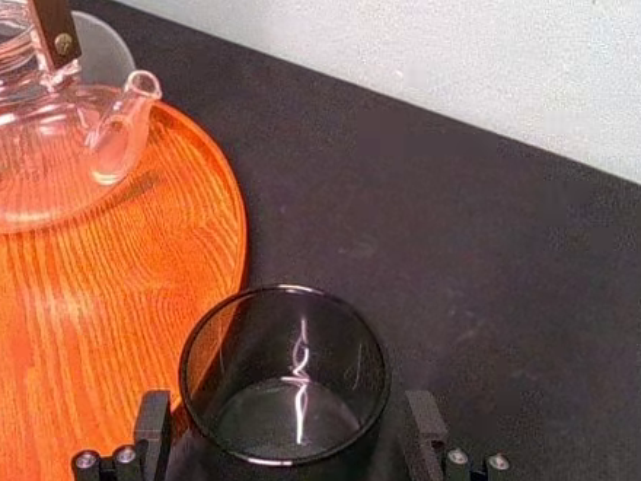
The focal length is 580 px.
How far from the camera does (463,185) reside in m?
0.334

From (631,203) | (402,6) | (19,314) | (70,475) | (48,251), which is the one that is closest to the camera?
(70,475)

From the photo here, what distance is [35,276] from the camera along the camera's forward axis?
276 mm

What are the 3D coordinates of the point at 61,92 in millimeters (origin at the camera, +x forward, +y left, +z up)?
(260, 123, 70)

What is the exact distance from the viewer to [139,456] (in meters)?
0.149

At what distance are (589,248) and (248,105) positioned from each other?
0.749 feet

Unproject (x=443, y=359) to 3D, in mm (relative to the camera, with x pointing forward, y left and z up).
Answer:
(252, -52, -51)

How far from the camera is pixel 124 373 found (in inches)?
9.35

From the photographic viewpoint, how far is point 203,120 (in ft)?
1.252

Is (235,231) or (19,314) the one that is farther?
(235,231)

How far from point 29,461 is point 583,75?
326 mm

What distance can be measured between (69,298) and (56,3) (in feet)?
0.439

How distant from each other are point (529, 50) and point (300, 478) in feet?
0.879

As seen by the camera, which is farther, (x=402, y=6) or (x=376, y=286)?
(x=402, y=6)

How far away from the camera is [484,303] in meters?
0.274

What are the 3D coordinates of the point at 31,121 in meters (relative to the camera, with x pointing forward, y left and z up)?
(0.257, 0.136, 0.056)

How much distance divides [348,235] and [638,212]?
0.155 m

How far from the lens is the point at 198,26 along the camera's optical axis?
0.479 metres

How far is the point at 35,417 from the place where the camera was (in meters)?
0.222

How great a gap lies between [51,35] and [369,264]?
181 mm

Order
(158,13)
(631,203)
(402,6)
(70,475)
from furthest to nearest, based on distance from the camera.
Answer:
(158,13) → (402,6) → (631,203) → (70,475)

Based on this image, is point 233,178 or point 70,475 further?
point 233,178

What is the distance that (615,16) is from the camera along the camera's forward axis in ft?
0.966
